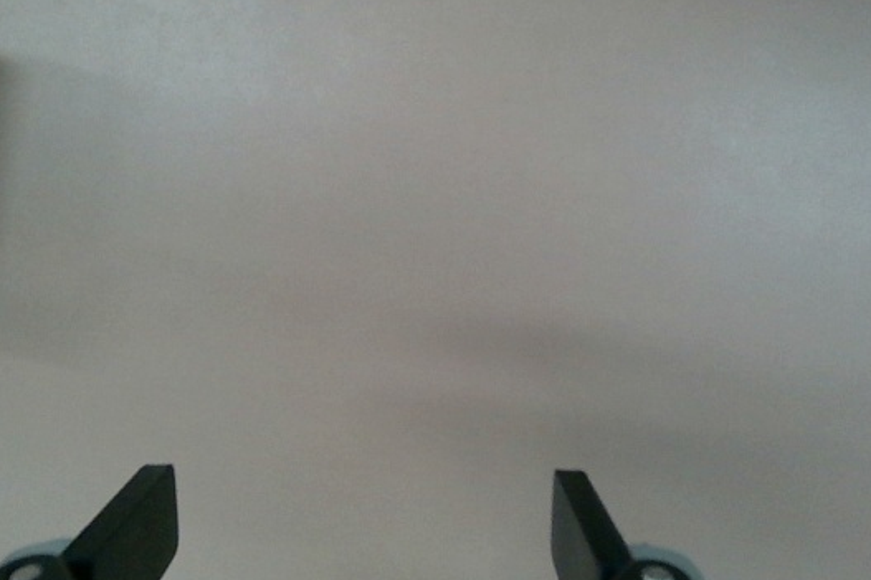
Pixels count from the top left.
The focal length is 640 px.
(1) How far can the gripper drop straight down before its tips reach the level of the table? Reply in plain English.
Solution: The tool tip's height over the table is 38.1 cm.
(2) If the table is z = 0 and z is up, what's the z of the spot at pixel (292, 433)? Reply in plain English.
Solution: Measured up from the table, the spot at pixel (292, 433) is at 0.0 cm.
